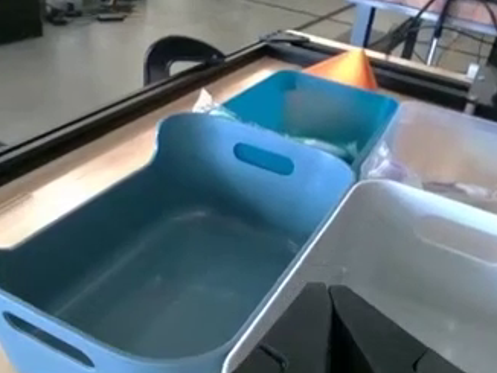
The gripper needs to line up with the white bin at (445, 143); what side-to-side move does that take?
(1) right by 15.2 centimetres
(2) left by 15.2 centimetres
1
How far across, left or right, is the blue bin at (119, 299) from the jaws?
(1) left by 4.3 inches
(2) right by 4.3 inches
1
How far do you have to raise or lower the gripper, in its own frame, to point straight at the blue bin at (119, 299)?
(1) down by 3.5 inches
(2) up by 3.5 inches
1
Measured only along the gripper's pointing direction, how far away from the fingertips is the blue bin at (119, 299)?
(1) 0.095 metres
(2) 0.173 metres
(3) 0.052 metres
2
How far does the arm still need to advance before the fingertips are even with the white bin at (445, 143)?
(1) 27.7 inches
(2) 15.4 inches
2
